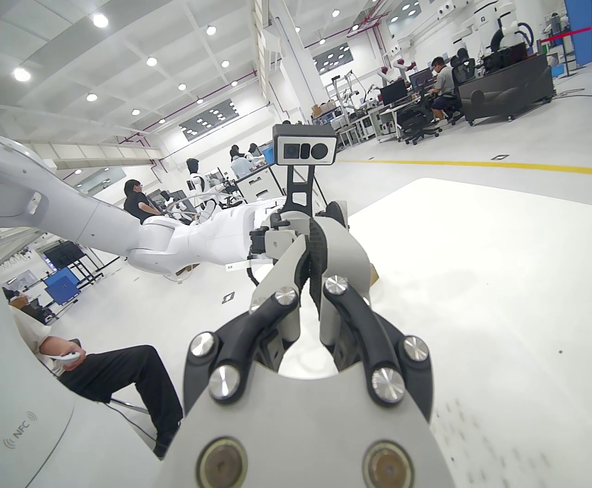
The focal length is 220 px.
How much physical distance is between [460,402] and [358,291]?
21.1 centimetres

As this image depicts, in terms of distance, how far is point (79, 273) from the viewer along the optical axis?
16.082ft

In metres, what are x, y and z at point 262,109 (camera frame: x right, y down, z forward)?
(-1.111, -3.675, 6.632)

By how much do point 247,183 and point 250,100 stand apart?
5.52m

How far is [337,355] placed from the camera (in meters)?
0.10

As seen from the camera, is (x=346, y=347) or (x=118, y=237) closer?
(x=346, y=347)

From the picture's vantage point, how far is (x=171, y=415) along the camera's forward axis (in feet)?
3.25

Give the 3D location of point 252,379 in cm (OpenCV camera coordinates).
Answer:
(-1.5, 4.7, 6.8)

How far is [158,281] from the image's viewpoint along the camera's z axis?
3860 mm

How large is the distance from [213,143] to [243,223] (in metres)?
7.09

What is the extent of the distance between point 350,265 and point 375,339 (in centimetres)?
3.6

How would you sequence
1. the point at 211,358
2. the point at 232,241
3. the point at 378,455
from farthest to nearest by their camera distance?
the point at 232,241 > the point at 211,358 > the point at 378,455

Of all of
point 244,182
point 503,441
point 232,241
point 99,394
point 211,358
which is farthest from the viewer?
point 244,182

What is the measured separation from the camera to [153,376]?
3.205 feet

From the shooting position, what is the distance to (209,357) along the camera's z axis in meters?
0.08

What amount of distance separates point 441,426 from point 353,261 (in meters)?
0.22

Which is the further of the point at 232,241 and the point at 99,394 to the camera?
the point at 99,394

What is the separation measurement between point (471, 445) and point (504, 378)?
7.1 cm

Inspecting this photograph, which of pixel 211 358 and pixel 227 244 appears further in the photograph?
pixel 227 244

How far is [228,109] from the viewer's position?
654.2cm

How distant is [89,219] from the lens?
0.39 m

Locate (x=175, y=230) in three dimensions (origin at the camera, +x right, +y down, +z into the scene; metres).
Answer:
(-0.262, 0.001, 0.460)

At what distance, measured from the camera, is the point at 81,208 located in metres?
0.38
